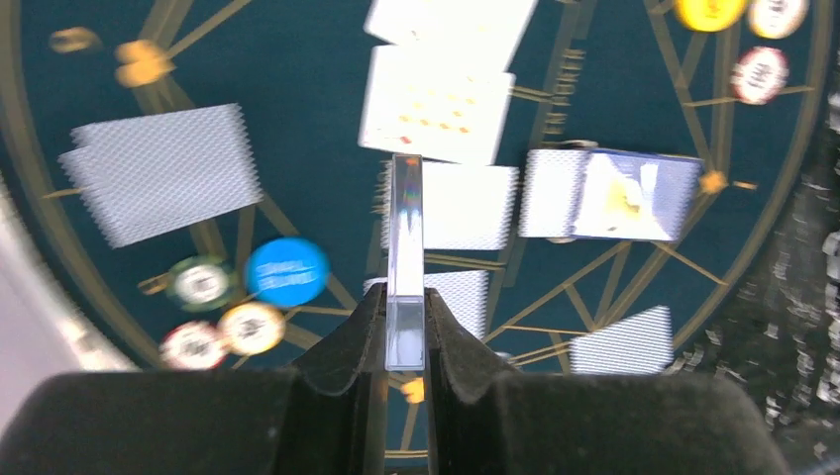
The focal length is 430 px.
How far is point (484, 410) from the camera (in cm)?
4.3
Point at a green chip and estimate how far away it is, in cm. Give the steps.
Position in the image: (202, 277)
Endpoints: (167, 283), (235, 283)
Size in the image = 235 - 167 = 68 px
Physical size ≈ 4.3 cm
Depth = focal length · physical size / size in the image = 430 · 4.3 / 68 = 27.2 cm
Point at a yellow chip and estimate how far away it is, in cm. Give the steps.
Position in the image: (252, 324)
Endpoints: (226, 341), (280, 314)
Size in the image = √((280 - 226)² + (341 - 314)²) = 60 px
Physical size ≈ 4.3 cm
Depth = focal length · physical size / size in the image = 430 · 4.3 / 60 = 30.8 cm
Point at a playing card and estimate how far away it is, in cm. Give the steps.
Position in the image: (436, 106)
Endpoints: (367, 93), (505, 117)
Size in the image = √((505 - 367)² + (117 - 93)²) = 140 px
Physical size ≈ 9.5 cm
Depth = focal length · physical size / size in the image = 430 · 9.5 / 140 = 29.2 cm
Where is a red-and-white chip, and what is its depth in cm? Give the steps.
Position in the image: (760, 71)
Endpoints: (759, 47), (759, 104)
Size in the image = 104 - 47 = 57 px
Physical size ≈ 4.2 cm
Depth = focal length · physical size / size in the image = 430 · 4.2 / 57 = 31.7 cm
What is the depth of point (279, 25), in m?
0.248
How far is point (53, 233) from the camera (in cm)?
26.0
